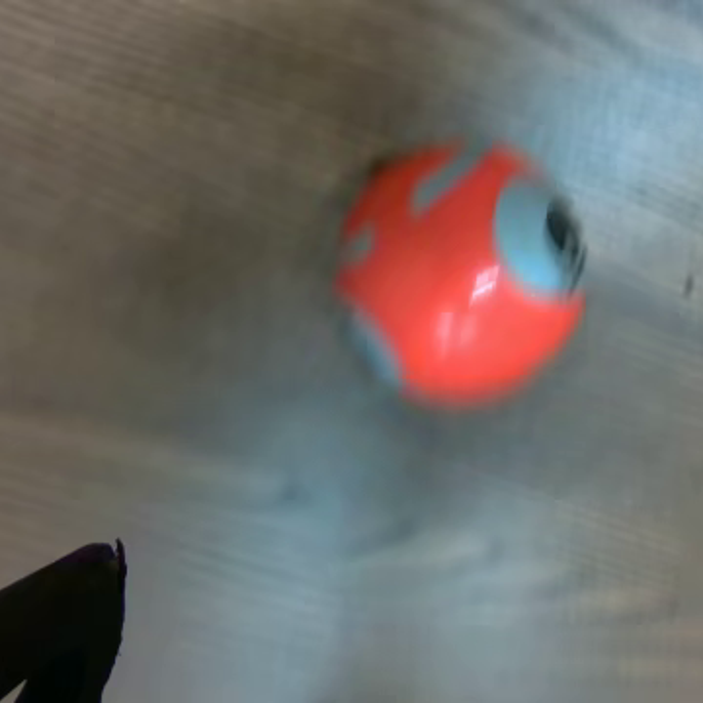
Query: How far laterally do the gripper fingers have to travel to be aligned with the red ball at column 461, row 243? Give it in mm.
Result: 6 mm right.
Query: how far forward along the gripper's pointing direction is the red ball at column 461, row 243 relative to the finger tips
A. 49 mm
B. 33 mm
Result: A
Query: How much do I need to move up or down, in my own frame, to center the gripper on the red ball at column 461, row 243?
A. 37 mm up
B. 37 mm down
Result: A
